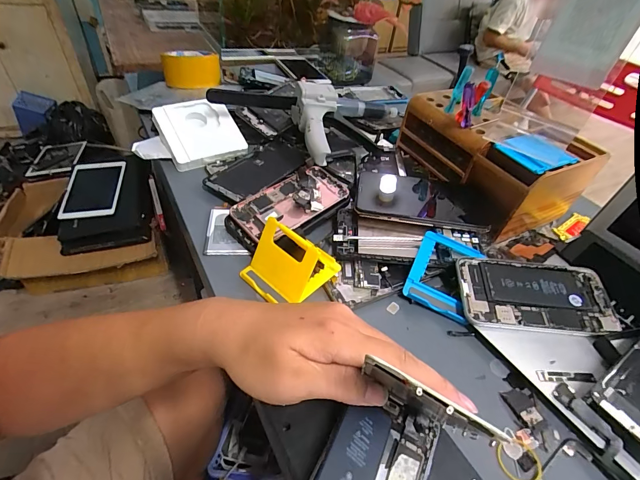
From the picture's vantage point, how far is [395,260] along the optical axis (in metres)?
0.366

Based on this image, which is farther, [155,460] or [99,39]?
[99,39]

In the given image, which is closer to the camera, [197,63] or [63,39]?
[197,63]

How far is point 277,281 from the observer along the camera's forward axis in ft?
1.102

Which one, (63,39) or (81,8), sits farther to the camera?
(81,8)

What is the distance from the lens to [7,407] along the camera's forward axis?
0.934 feet

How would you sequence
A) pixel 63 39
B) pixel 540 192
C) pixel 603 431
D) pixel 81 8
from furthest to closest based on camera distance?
pixel 81 8 > pixel 63 39 > pixel 540 192 > pixel 603 431

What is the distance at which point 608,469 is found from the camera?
0.823ft

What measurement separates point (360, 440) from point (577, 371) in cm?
21.0

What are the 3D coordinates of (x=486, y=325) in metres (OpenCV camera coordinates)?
(0.155, 0.080, 0.317)

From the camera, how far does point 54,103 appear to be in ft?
5.122

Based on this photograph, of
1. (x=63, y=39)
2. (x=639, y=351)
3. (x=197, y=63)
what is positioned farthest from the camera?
(x=63, y=39)

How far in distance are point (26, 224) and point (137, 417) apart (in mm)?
1050

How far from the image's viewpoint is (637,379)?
0.277 meters

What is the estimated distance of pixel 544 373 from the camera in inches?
11.55

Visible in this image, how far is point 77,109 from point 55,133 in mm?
191

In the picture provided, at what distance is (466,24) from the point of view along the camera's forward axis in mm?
2082

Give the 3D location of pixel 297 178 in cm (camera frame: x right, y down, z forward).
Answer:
(-2.8, -7.5, 41.6)

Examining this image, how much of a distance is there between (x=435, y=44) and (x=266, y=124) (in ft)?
7.220

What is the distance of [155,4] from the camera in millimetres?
972

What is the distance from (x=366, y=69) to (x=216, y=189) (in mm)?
502

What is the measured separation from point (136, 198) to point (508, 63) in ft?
6.947

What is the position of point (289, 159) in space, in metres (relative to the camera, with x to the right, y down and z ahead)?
(-0.043, -0.115, 0.488)
